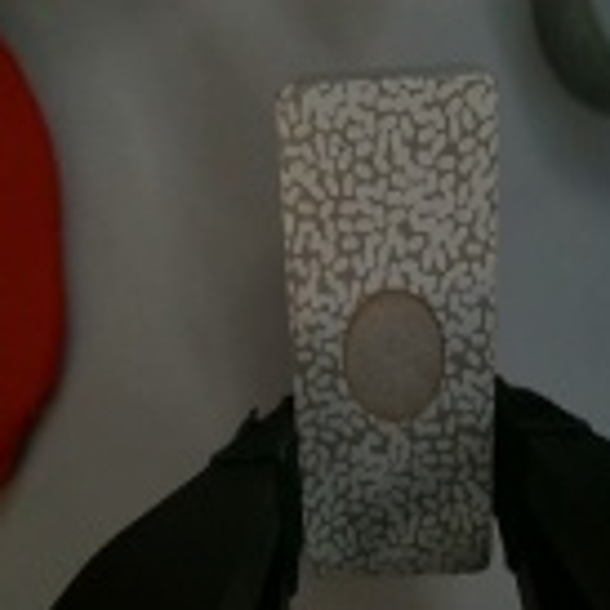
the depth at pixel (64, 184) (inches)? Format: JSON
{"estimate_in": 7.1}
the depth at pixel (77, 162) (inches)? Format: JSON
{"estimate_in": 7.1}
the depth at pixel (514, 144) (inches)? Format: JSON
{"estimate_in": 7.1}
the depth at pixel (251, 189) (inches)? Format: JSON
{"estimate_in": 7.1}
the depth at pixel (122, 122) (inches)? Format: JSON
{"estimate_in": 7.1}
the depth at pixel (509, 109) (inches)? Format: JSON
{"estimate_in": 7.1}
